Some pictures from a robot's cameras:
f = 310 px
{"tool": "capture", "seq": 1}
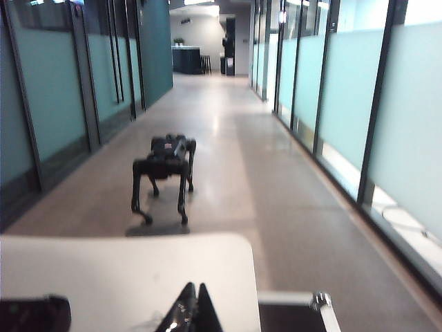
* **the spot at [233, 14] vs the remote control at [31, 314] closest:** the remote control at [31, 314]
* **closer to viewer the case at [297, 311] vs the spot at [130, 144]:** the case at [297, 311]
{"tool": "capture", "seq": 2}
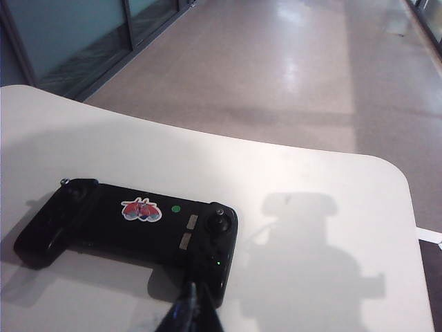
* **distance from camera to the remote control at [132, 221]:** 0.35 metres
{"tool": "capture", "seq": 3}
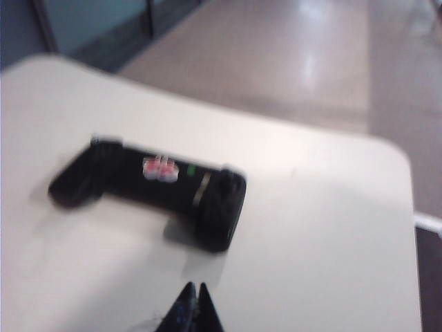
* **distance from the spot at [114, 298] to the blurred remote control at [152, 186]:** 0.13 metres
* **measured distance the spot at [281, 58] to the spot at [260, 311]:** 2.27 metres
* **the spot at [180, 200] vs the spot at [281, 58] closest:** the spot at [180, 200]
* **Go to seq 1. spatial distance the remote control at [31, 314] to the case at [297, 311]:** 0.51 metres
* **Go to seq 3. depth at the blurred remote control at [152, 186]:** 0.38 metres
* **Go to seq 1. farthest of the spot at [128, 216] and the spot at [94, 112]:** the spot at [94, 112]
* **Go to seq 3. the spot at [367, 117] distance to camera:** 1.83 metres
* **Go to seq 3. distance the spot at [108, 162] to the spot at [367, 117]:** 1.76 metres
